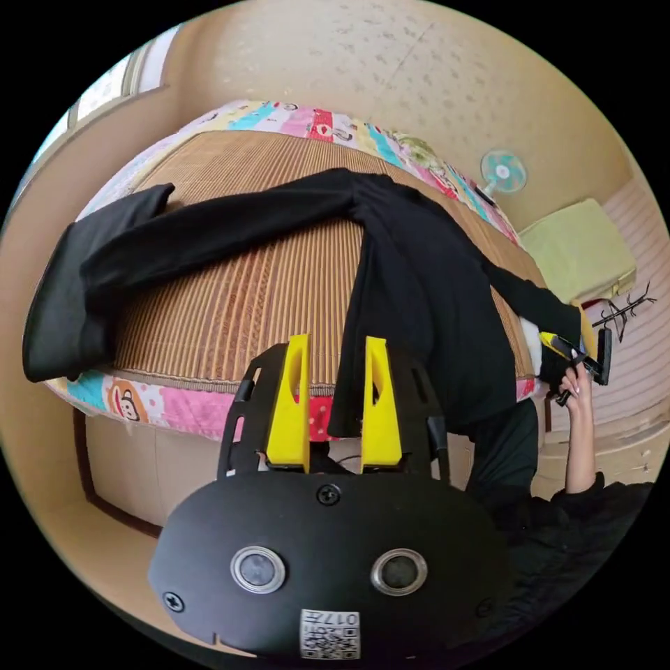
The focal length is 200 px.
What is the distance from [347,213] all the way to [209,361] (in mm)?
460

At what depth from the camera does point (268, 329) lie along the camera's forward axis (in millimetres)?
309

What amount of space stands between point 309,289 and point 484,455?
870 mm

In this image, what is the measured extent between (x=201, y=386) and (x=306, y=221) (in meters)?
0.388

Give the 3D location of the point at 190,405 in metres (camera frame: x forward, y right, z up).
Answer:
(0.238, -0.223, -0.097)

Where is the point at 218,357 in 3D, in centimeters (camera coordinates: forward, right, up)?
(27.1, -18.4, -2.7)

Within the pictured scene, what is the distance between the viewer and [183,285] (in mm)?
288

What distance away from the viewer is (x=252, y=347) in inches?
11.53

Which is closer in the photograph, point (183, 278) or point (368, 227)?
point (183, 278)

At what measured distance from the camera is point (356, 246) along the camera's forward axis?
0.436 meters

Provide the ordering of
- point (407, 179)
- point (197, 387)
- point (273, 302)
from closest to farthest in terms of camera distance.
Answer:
point (197, 387), point (273, 302), point (407, 179)

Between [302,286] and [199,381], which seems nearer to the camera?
[199,381]

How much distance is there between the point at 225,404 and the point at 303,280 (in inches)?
9.97

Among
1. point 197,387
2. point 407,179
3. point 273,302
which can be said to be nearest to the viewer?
point 197,387

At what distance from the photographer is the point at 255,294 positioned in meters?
0.324

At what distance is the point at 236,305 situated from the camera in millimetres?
308

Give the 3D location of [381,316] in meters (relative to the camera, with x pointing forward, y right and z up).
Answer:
(0.352, 0.078, 0.043)

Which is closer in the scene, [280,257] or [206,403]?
[206,403]

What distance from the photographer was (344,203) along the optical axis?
43.0 centimetres

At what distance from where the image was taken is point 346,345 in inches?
12.58

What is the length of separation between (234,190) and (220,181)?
0.077 metres

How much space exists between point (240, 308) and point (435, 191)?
1.172 metres

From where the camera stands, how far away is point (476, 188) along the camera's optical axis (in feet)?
4.246
